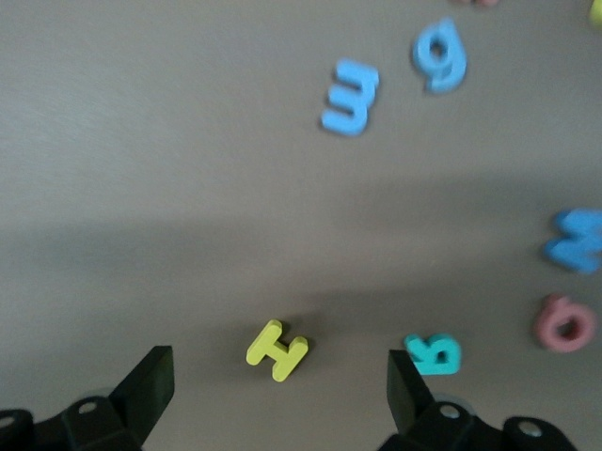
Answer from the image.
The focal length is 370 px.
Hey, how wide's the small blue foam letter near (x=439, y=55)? 26 mm.
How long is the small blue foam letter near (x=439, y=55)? 38 mm.
